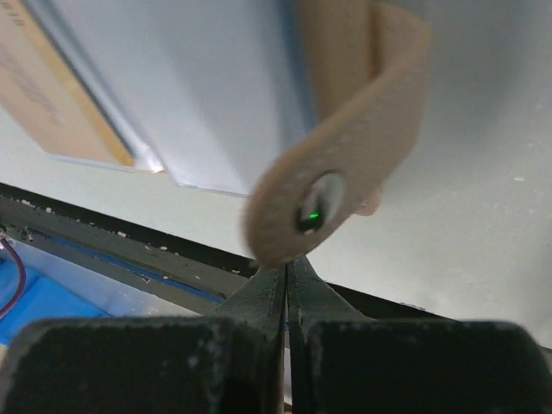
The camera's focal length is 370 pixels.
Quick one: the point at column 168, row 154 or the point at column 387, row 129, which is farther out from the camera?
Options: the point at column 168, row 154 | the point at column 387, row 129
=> the point at column 168, row 154
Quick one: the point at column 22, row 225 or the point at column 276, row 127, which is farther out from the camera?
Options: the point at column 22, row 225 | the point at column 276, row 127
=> the point at column 22, row 225
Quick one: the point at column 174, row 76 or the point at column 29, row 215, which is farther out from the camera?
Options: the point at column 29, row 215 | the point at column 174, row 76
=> the point at column 29, row 215
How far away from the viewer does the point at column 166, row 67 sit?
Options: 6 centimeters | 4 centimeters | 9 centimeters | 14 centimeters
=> 9 centimeters
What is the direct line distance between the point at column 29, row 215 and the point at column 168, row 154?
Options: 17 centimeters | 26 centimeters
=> 26 centimeters
